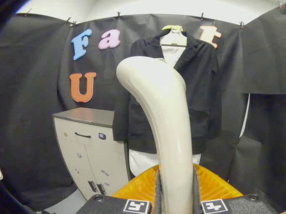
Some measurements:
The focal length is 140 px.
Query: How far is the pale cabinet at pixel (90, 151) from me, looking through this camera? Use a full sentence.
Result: The pale cabinet at pixel (90, 151) appears at a camera distance of 70.6 cm.
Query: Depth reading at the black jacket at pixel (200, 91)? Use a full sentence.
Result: The distance between the lens and the black jacket at pixel (200, 91) is 54.5 cm.
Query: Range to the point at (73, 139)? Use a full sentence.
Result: Relative to the camera, the point at (73, 139) sits at a depth of 72.1 cm.
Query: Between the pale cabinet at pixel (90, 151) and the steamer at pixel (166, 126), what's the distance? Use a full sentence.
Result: Going straight from the pale cabinet at pixel (90, 151) to the steamer at pixel (166, 126) covers 73.0 cm.
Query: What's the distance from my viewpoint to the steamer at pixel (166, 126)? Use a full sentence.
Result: The camera is separated from the steamer at pixel (166, 126) by 11.4 cm.
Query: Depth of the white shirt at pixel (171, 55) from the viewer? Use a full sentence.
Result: The scene depth at the white shirt at pixel (171, 55) is 58.1 cm.
